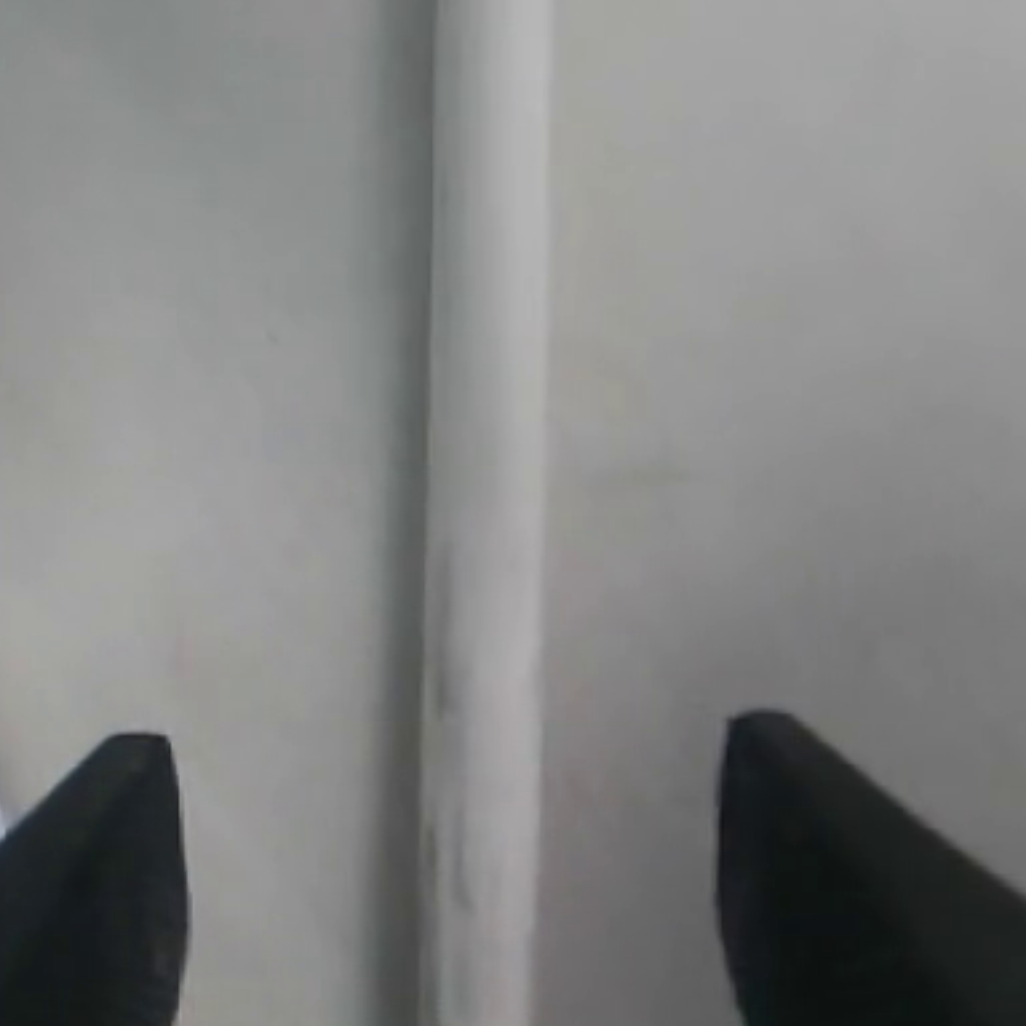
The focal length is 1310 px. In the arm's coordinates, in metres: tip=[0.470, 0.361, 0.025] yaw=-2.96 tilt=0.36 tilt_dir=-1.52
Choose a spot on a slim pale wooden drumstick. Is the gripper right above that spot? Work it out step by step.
Slim pale wooden drumstick: pixel (487, 404)
Spot straight below the gripper: (414, 714)
Offset right in the picture: about 0.009 m
Offset up in the picture: about 0.040 m
Picture right, in the arm's axes = (cos(yaw), sin(yaw)) = (cos(-2.96), sin(-2.96)) = (-0.984, -0.181)
Picture up, in the arm's axes = (-sin(yaw), cos(yaw)) = (0.181, -0.984)
Move = offset right * picture right + offset up * picture up = 0.009 * (-0.984, -0.181) + 0.040 * (0.181, -0.984) = (-0.002, -0.041) m
New position = tip + move = (0.470, 0.361) + (-0.002, -0.041) = (0.468, 0.320) m
Length of the move = sqrt((-0.002)^2 + (-0.041)^2) = 0.041 m
Lined up (within 0.02 m)? 0.041 >= 0.02, so no
